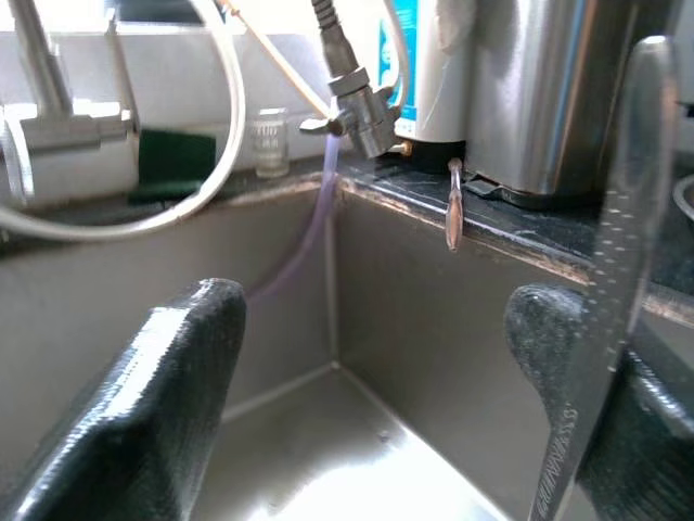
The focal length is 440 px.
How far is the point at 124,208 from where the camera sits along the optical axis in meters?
0.339

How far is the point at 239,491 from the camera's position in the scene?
1.244ft

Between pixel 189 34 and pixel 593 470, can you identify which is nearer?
pixel 593 470

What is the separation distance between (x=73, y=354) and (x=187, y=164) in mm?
180

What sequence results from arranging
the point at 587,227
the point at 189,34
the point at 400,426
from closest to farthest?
the point at 587,227 < the point at 189,34 < the point at 400,426

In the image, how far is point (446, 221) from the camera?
29.9 cm

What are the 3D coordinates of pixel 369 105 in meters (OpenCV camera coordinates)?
(0.011, -0.093, 0.261)

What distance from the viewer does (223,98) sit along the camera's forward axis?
0.389 meters

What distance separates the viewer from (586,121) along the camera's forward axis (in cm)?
29.9

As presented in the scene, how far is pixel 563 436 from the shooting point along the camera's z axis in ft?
0.242

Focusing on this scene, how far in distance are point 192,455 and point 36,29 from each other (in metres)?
0.315

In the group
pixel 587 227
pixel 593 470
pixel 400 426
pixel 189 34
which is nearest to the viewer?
pixel 593 470

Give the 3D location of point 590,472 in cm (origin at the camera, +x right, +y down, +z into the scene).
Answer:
(3.9, 3.5, 7.0)

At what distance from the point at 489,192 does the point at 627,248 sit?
29.4cm

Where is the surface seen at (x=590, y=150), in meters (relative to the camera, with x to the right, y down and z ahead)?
(0.172, -0.079, 0.309)

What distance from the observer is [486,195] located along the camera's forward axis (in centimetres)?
33.9

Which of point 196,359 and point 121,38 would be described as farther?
point 121,38

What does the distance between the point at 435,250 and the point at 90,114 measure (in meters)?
0.267

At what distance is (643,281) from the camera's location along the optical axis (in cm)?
5.8

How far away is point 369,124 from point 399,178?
13.6cm

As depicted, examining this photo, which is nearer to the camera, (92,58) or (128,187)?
(92,58)

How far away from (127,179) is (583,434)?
0.386m

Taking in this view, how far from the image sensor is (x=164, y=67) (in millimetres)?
349
